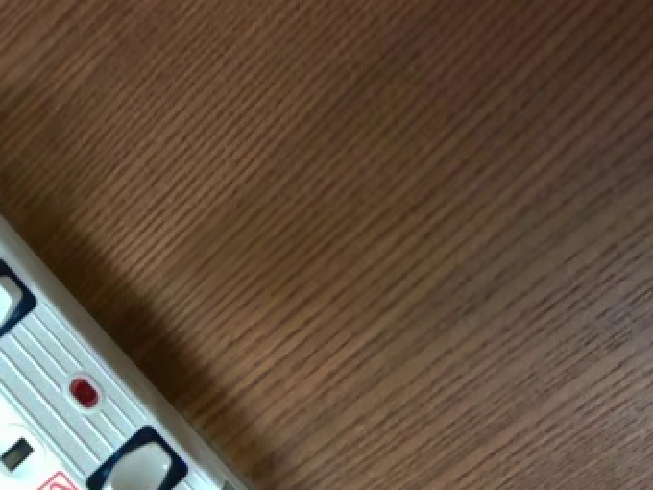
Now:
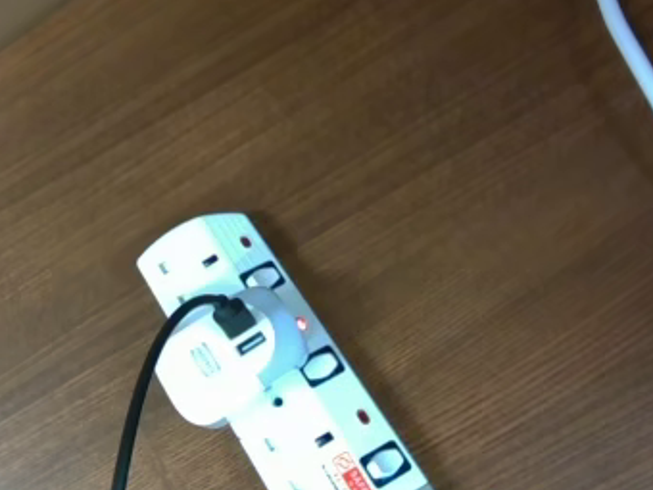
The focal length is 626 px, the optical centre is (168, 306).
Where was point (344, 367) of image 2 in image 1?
[36, 299]
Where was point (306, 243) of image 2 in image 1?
out of view
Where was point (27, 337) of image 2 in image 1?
out of view
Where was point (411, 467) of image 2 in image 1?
[189, 469]
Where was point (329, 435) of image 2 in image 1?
[24, 444]
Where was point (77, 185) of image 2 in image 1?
out of view
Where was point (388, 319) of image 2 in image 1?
[123, 169]
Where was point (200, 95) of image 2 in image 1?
out of view
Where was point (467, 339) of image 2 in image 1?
[273, 181]
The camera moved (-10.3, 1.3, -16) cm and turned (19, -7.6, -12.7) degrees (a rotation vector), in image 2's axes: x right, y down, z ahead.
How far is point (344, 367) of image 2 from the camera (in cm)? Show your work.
Match in image 1: (36, 299)
Lens distortion: small
With the camera's turn undone = (36, 299) rotated by (-19, 7.6, 12.7) degrees = (98, 489)
Parallax in x = 98 - 344 = -246 px
Pixels from centre = 98 - 168 = -70 px
Depth = (focal length · move right - pixels from centre · move ahead) / parallax = (626 · (-10.3) - (-70) · (-16)) / (-246) = (-6447.8 - 1120) / (-246) = -7567.8 / (-246) = 30.8 cm
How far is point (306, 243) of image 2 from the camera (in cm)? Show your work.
Match in image 1: out of view, so can't triangulate
Depth by eye ≈ 34.9 cm
